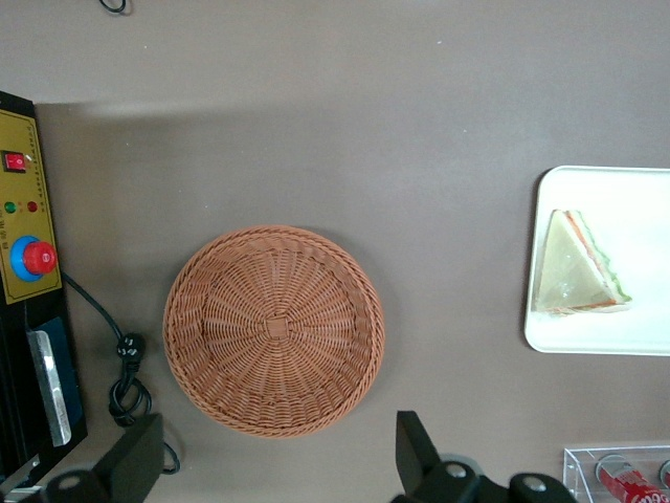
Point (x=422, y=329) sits 59.2 centimeters from the camera.
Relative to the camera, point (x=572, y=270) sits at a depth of 52.5 centimeters.
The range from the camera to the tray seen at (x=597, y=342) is 59.1 centimeters.
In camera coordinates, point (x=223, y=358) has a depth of 58.5 centimeters.
